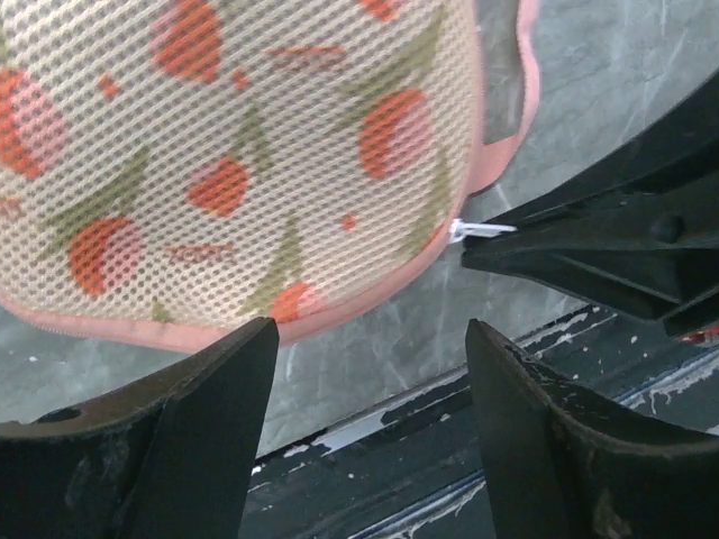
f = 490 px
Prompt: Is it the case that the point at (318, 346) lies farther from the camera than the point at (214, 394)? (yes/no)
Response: Yes.

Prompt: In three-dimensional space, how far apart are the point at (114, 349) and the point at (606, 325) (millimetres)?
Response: 239mm.

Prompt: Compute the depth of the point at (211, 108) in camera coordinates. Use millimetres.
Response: 145mm.

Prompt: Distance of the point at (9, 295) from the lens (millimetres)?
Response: 152mm.

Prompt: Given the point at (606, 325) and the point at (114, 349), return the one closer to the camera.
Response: The point at (114, 349).

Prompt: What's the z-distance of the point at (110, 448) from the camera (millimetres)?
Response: 64mm.

